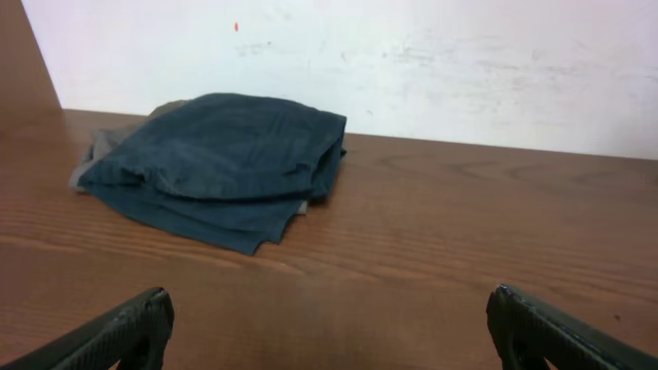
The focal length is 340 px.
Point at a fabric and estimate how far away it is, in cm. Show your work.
Pixel: (213, 174)
Endpoints: (129, 137), (328, 194)
Apparent size = √((328 - 129)² + (194 - 137)²) = 207 px
Actual size ≈ 25.2 cm
Depth = focal length × actual size / apparent size = 340 × 25.2 / 207 = 41.4 cm
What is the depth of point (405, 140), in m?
0.603
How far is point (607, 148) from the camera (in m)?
0.594
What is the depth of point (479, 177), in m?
0.506
